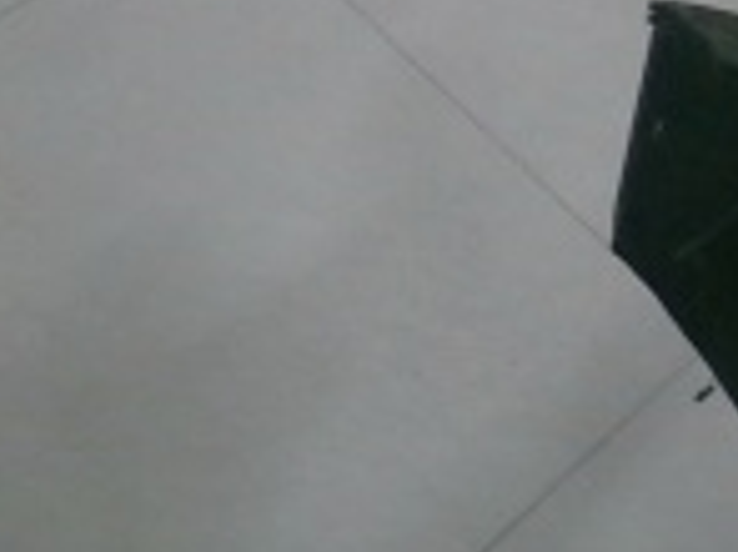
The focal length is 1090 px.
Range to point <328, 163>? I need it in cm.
The range from the camera to point <328, 163> is 14.1 centimeters.
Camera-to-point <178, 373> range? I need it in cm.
Point <178, 373> is at a depth of 12.7 centimeters.
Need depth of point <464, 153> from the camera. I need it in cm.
The estimated depth of point <464, 153> from the camera is 14.5 centimeters.
